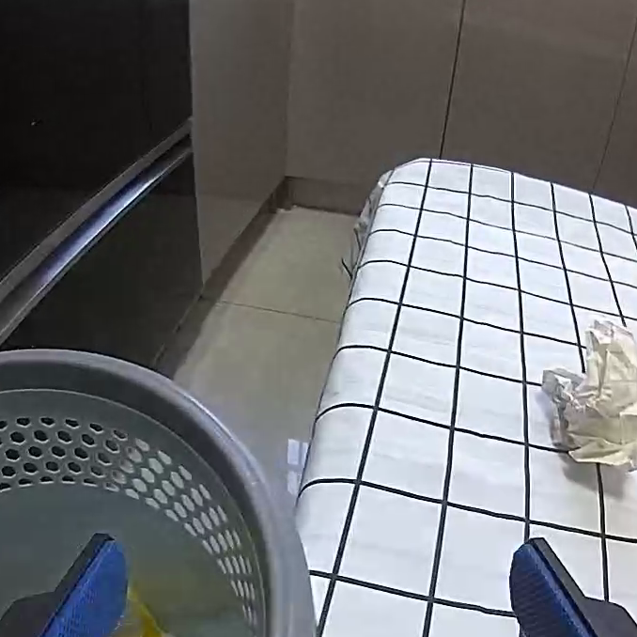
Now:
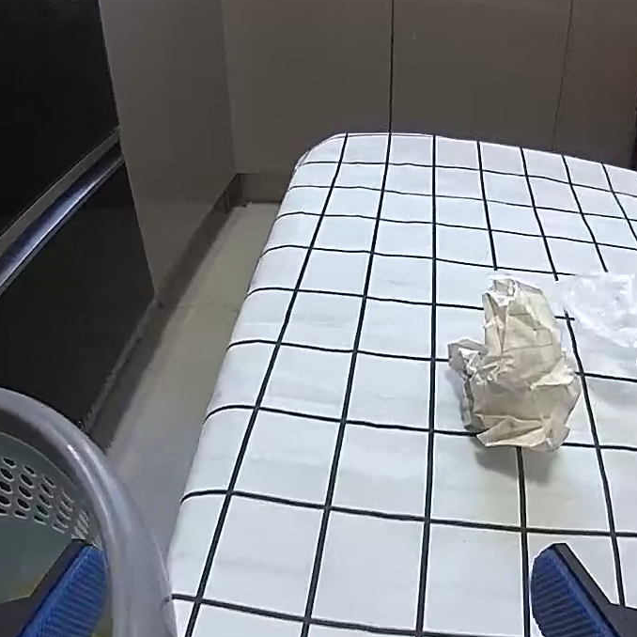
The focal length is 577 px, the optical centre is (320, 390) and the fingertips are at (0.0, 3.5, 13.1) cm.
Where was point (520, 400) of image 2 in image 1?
[610, 425]
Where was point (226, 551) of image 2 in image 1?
[357, 534]
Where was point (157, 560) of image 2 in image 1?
[298, 536]
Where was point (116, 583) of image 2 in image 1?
[271, 553]
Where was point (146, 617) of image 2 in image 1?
[297, 586]
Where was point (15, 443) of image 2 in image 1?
[130, 416]
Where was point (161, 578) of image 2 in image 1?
[303, 552]
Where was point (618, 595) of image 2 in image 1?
out of view
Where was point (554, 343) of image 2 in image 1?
out of view
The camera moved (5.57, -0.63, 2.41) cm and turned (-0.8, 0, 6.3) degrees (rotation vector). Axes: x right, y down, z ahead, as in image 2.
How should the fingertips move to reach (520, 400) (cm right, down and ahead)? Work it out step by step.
Match in image 1: (610, 425)
Lens distortion: too large to triangulate
Estimated depth ≈ 21.8 cm
Right of the camera ≈ 7.9 cm
Down from the camera ≈ 0.4 cm
Offset = (right, down, depth) - fingertips = (7.9, 0.4, 21.8) - (0.0, 3.5, 13.1) = (7.9, -3.1, 8.7) cm
Is that point where the fingertips would close? no
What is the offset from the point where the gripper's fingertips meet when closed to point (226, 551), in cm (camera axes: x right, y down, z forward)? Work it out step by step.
Match in image 1: (357, 534)
Lens distortion: small
Corrected for the turn = (357, 534) rotated by (0.8, 0, -6.3) degrees = (372, 521)
Disparity in x = 372 - 226 = 146 px
Pixels from centre = 372 - 320 = 52 px
Depth = (focal length × move right - pixels from centre × move ahead) / disparity = (577 × 5.57 - 52 × 2.41) / 146 = (3213.89 - 125.32) / 146 = 3088.57 / 146 = 21.2 cm
Right of the camera ≈ -3.6 cm
Down from the camera ≈ 6.1 cm
Offset = (right, down, depth) - fingertips = (-3.6, 6.1, 21.2) - (0.0, 3.5, 13.1) = (-3.6, 2.6, 8.1) cm
Is that point where the fingertips would close? no
